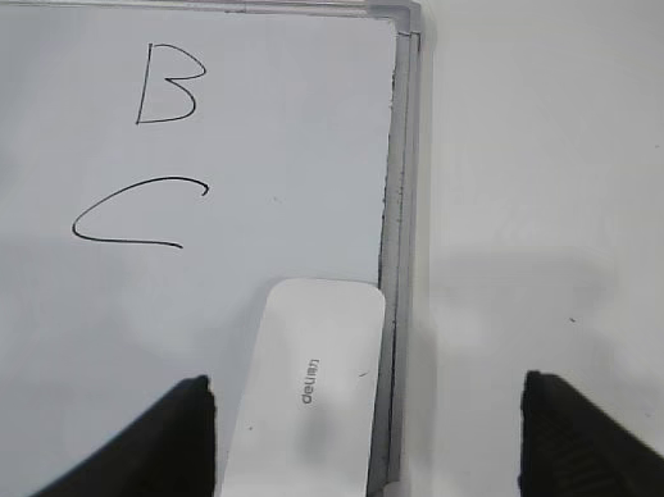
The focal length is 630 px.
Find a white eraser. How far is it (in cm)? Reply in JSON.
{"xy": [295, 479], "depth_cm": 26.4}
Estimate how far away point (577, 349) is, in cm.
34.6
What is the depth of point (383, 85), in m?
0.47
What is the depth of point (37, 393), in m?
0.32
